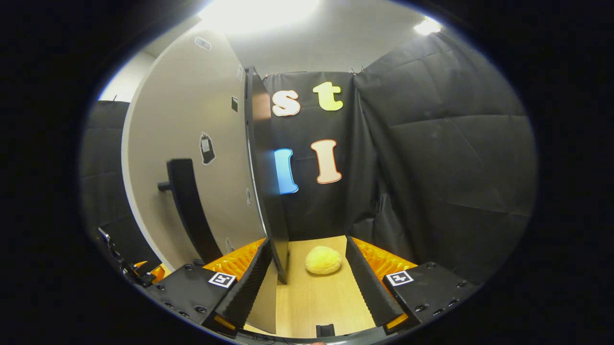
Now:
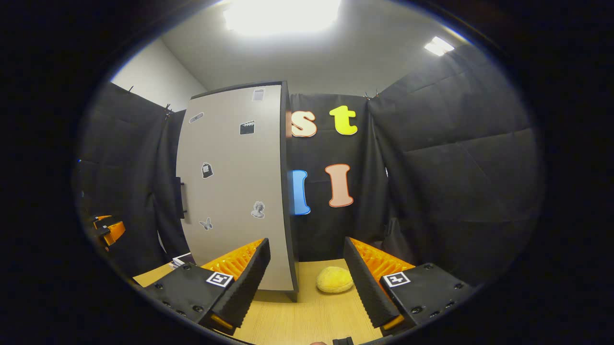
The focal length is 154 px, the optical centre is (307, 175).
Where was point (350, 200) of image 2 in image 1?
[338, 176]
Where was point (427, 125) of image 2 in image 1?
[414, 99]
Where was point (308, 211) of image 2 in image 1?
[295, 189]
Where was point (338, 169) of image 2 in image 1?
[324, 145]
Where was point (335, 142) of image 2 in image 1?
[320, 118]
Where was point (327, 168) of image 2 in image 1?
[313, 145]
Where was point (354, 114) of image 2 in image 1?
[339, 89]
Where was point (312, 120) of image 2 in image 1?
[295, 98]
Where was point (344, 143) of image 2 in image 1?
[329, 118]
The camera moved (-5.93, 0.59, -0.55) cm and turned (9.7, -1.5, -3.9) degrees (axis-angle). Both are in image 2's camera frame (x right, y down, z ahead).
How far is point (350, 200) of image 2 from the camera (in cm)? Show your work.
Same point in image 1: (338, 176)
Lens distortion: small
Corrected for the turn = (338, 176) rotated by (-9.7, 1.5, 3.9) degrees = (342, 205)
Shift in x = 342 - 350 = -8 px, too small to triangulate
Depth ≈ 96.4 cm
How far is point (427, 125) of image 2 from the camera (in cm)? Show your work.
Same point in image 1: (414, 99)
Lens distortion: too large to triangulate
Depth ≈ 55.9 cm
